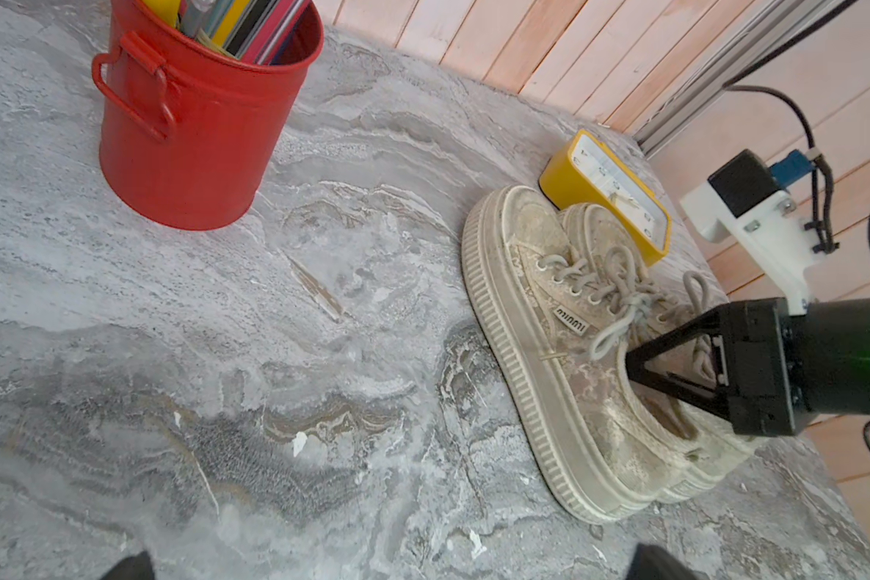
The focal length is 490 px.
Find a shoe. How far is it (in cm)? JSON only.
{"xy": [553, 319], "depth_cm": 35.7}
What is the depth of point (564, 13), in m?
0.57
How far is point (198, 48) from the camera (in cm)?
20.1
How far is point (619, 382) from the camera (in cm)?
33.3
